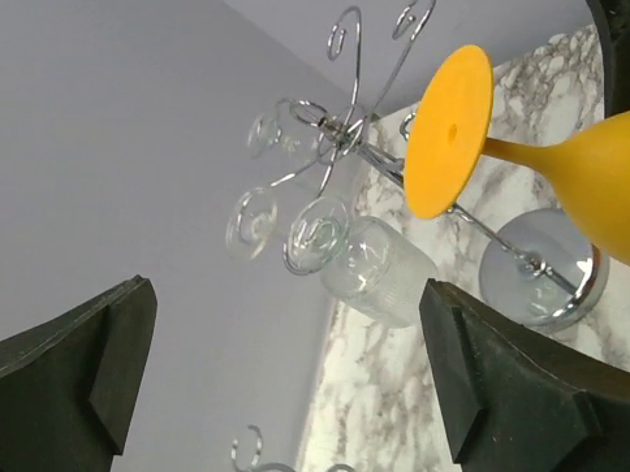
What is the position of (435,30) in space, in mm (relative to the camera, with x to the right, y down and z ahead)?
(188, -321, 790)

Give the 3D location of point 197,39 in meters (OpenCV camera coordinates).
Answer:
(-0.184, -0.307, 0.787)

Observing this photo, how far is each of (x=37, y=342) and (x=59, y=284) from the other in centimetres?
58.5

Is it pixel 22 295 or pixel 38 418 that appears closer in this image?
pixel 38 418

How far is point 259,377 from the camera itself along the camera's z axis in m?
0.77

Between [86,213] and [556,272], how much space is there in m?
0.57

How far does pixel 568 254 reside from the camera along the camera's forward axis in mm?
555

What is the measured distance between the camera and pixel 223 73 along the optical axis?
2.653ft

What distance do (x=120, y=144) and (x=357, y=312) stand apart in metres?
0.43

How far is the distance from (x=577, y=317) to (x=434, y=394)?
198mm

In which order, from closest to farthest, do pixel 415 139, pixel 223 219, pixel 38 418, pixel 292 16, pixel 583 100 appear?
pixel 38 418 → pixel 415 139 → pixel 583 100 → pixel 223 219 → pixel 292 16

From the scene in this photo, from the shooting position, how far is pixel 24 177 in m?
0.61

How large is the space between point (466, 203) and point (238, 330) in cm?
37.9

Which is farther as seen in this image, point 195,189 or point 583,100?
point 195,189

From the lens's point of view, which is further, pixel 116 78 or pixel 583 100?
pixel 116 78

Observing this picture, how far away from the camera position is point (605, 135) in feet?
0.72

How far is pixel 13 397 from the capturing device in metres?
0.08

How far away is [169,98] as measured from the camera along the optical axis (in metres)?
0.74

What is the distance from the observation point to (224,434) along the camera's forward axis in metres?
0.72

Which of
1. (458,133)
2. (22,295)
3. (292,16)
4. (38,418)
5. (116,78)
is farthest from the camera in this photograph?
(292,16)

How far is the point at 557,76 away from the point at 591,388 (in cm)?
71.5

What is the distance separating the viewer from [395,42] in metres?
0.83

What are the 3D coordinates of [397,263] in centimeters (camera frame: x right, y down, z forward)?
(5.9, 1.9, 36.8)
